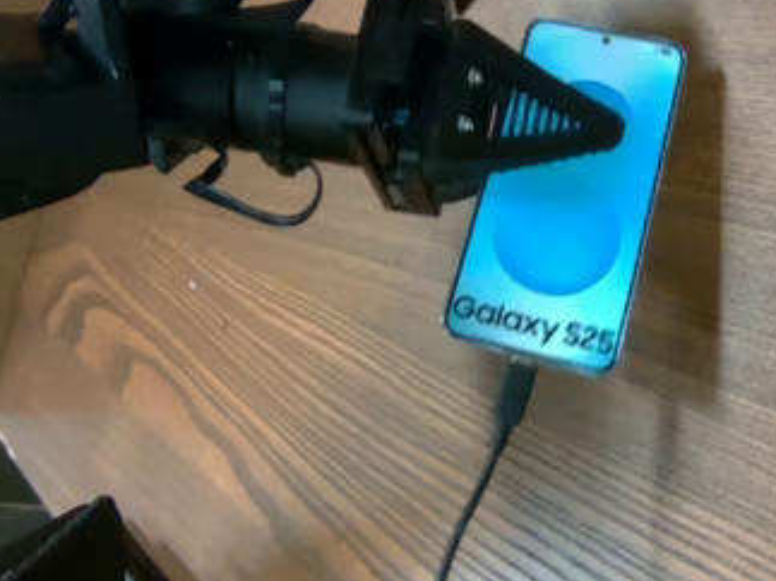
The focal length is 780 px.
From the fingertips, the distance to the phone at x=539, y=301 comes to 22 centimetres.
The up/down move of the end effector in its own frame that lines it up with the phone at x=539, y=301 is 8 centimetres down.
